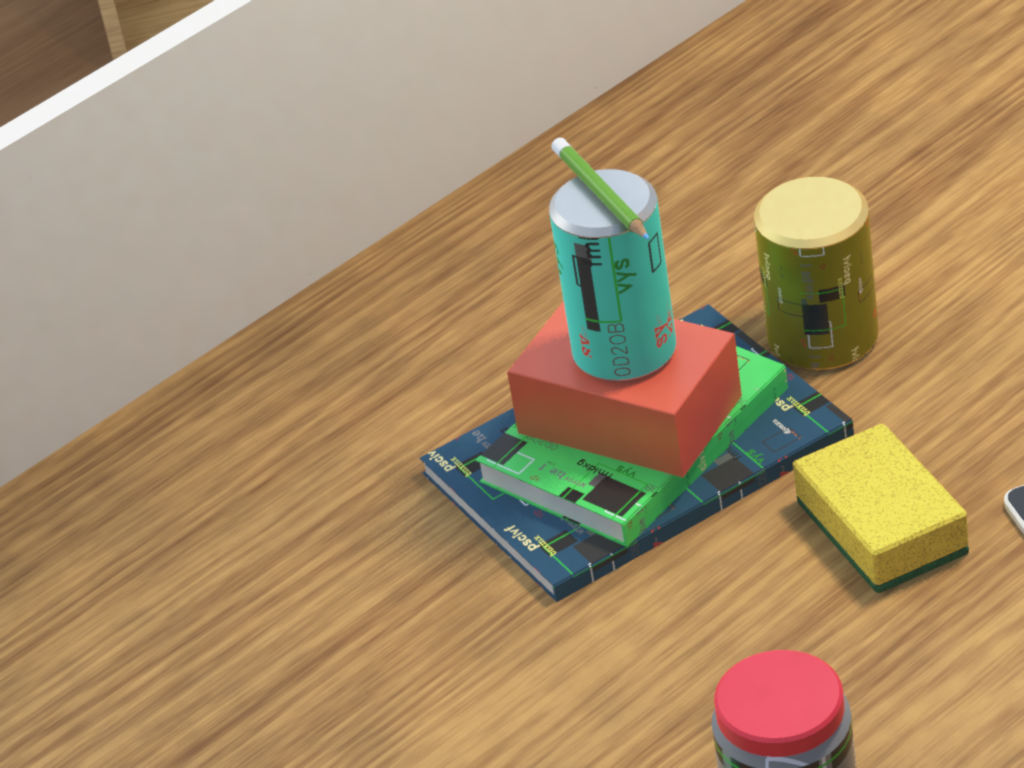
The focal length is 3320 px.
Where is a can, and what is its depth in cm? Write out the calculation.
Position in the image: (817, 273)
Endpoints: (808, 177), (824, 369)
Apparent size = √((824 − 808)² + (369 − 177)²) = 193 px
Actual size ≈ 12.7 cm
Distance from the camera = focal length × actual size / apparent size = 3320 × 12.7 / 193 = 218.5 cm
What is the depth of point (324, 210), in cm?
231.5
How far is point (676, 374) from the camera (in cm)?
207.2
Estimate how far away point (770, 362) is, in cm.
215.2
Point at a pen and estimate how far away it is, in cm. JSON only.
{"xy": [599, 187], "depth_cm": 201.1}
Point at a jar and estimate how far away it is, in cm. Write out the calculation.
Position in the image: (782, 714)
Endpoints: (714, 709), (849, 709)
Apparent size = 849 − 714 = 135 px
Actual size ≈ 7.5 cm
Distance from the camera = focal length × actual size / apparent size = 3320 × 7.5 / 135 = 184.4 cm
